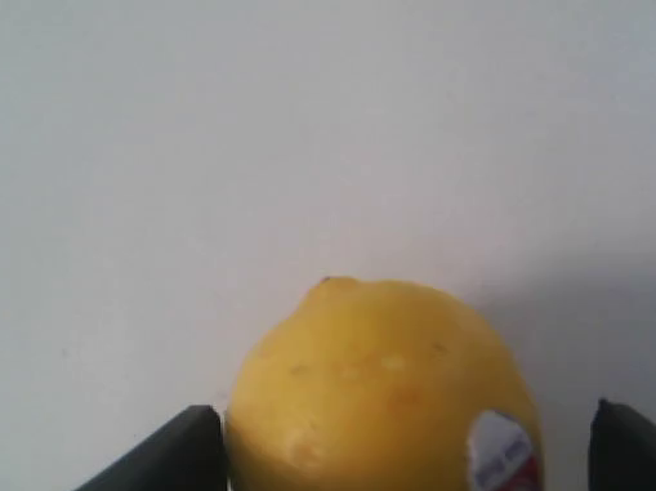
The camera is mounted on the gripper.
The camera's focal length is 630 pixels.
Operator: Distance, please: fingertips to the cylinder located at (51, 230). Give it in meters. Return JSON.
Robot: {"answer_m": null}
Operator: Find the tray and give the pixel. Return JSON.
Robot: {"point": null}
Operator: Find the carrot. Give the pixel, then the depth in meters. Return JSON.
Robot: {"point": null, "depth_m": null}
Operator: Are my fingertips within 0.01 meters of the lemon located at (376, 450)? Return JSON.
Robot: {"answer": false}
